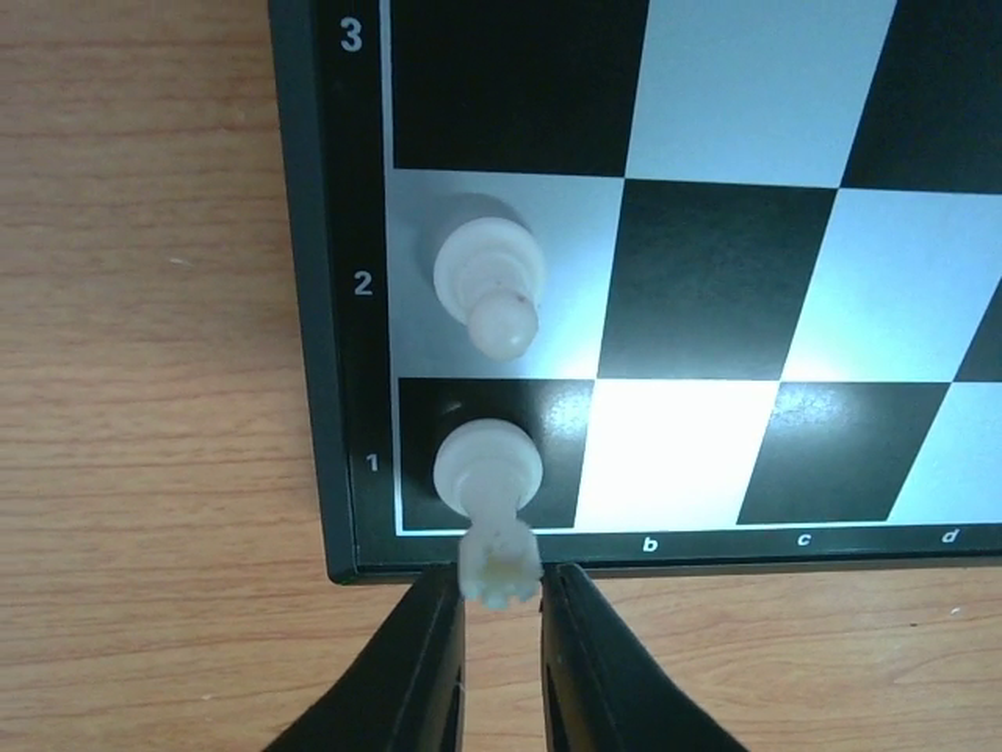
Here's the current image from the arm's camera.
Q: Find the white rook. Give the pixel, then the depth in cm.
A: [489, 464], 9.5 cm
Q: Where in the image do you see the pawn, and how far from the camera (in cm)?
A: [490, 282], 7.5 cm
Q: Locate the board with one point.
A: [736, 157]
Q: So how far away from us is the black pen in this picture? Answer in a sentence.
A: The camera can't see the black pen from here.
